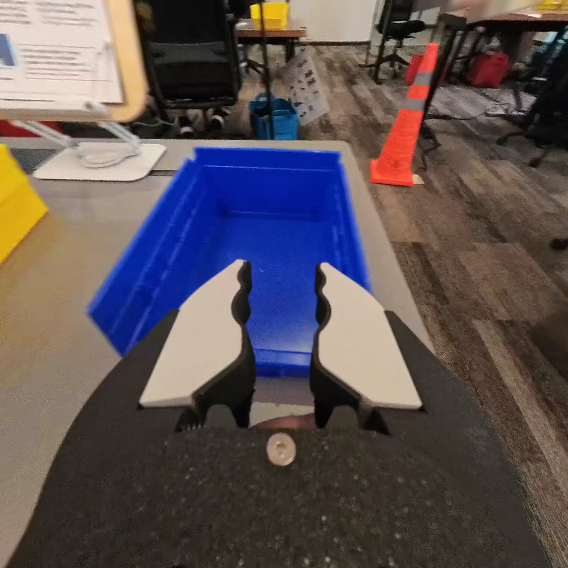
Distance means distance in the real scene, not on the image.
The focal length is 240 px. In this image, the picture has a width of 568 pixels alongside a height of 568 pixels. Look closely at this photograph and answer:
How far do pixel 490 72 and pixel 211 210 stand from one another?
471.8 cm

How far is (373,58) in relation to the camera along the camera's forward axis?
412.8cm

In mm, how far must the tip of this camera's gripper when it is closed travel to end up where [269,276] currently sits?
187

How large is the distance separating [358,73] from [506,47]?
187.0 centimetres

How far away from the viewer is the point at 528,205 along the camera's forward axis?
1570 millimetres

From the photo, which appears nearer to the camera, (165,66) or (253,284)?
(253,284)

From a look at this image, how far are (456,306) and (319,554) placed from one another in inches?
51.70

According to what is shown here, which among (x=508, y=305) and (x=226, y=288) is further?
(x=508, y=305)

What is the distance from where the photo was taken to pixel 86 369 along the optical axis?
24.9cm

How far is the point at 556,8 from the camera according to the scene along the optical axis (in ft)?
5.620

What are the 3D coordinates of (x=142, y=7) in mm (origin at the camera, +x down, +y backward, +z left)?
(-1346, -1161, 688)

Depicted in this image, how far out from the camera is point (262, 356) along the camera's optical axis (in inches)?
8.18

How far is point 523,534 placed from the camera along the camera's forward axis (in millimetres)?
42

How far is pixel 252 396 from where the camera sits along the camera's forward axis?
0.764 feet

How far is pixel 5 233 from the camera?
34.0cm

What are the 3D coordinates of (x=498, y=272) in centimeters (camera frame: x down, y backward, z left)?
(-6.1, -121.5, -109.4)

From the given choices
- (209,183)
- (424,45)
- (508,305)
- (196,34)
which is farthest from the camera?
(424,45)

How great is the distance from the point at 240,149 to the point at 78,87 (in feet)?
0.890

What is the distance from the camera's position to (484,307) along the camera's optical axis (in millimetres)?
1085

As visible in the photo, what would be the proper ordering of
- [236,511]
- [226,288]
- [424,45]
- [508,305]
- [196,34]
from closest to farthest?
1. [236,511]
2. [226,288]
3. [508,305]
4. [196,34]
5. [424,45]

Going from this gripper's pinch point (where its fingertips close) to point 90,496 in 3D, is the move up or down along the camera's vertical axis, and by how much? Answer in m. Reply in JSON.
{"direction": "down", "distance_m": 0.050}

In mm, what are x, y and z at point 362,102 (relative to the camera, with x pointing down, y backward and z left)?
(-2142, -2813, -924)

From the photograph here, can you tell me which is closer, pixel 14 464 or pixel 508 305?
pixel 14 464

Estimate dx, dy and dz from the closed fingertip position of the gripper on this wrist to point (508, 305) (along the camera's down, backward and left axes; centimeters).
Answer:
(10.9, -94.9, -102.8)

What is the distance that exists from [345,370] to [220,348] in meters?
0.039

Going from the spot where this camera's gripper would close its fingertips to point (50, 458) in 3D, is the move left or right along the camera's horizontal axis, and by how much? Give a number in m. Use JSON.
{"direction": "left", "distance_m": 0.199}

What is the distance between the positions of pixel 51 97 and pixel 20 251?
23.7 cm
